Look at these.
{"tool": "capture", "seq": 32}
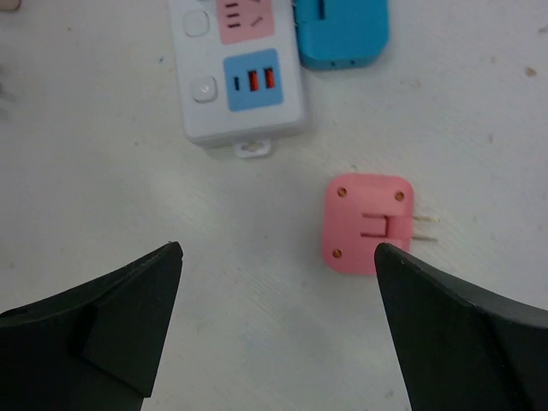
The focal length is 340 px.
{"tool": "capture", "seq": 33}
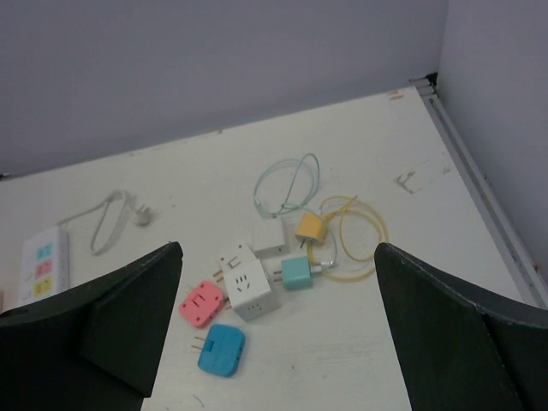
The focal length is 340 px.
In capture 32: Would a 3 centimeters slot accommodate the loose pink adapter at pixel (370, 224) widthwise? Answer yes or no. No
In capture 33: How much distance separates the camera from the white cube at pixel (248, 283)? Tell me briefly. Along the camera's viewing axis, the white cube at pixel (248, 283) is 46.8 centimeters out.
